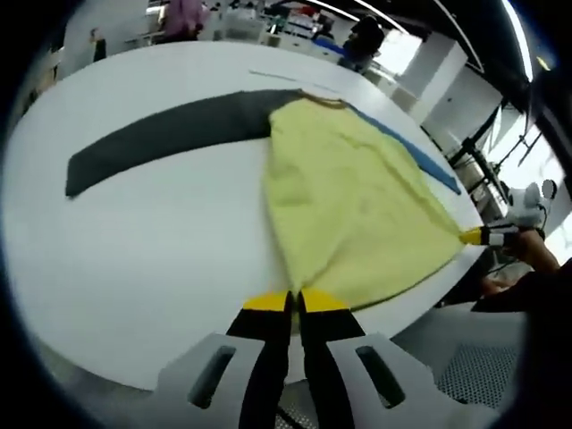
Given the spot at (348, 53) and the spot at (307, 233), the farther one from the lens is the spot at (348, 53).
Seen from the camera, the spot at (340, 305) lies at a depth of 8.9 cm.
The spot at (153, 246) lies at roughly 12.2 cm from the camera.
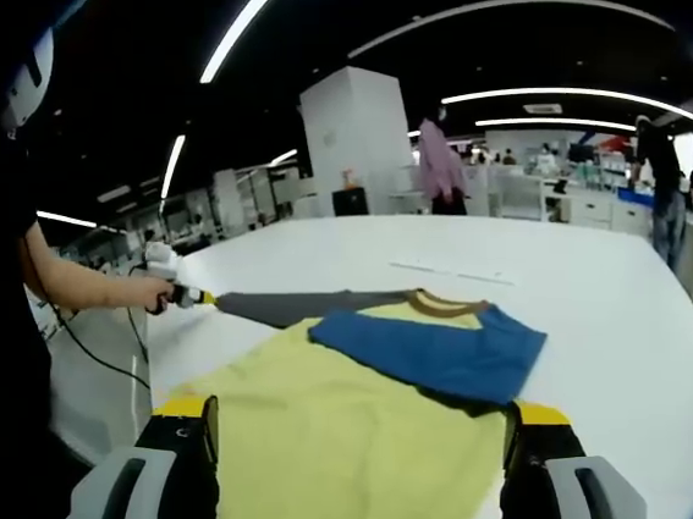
Given the spot at (198, 279) and the spot at (252, 486), the farther one from the lens is the spot at (198, 279).
Seen from the camera, the spot at (341, 126) lies at a depth of 297.5 cm.
The spot at (385, 188) lies at roughly 314.1 cm from the camera.
